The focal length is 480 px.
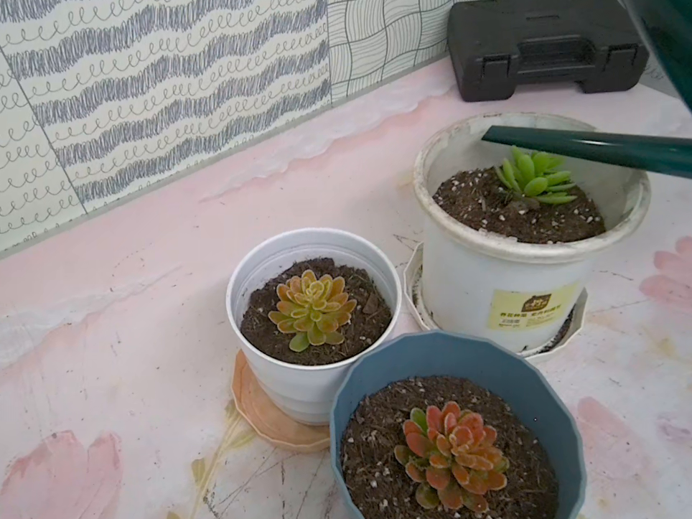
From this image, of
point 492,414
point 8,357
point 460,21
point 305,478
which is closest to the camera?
point 492,414

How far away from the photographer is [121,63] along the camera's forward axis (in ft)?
1.891

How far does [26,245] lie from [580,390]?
664mm

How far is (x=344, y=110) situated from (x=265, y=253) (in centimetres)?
42.0

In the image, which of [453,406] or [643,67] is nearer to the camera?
[453,406]

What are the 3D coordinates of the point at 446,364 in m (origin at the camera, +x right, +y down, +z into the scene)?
(0.066, 0.068, 0.338)

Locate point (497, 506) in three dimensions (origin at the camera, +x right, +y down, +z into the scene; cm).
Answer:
(8.5, 13.3, 28.2)

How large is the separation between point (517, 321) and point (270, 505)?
0.803 feet

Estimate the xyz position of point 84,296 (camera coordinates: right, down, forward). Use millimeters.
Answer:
(-303, 40, 523)

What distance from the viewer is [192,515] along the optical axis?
36.6 centimetres

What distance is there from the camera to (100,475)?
0.387m

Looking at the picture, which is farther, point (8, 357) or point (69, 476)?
point (8, 357)

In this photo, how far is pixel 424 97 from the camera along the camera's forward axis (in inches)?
30.23

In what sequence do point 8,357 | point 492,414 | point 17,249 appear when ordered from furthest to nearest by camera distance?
point 17,249 → point 8,357 → point 492,414

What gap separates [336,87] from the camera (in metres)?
0.789

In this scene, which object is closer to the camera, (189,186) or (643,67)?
(189,186)

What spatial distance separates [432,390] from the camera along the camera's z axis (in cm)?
33.7

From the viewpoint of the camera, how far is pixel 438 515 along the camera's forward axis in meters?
0.280

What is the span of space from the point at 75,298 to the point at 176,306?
0.415ft

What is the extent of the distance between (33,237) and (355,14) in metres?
0.548

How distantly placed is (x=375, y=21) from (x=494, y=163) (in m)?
0.394

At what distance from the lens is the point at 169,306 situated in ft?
1.675

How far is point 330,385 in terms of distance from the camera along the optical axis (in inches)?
13.01
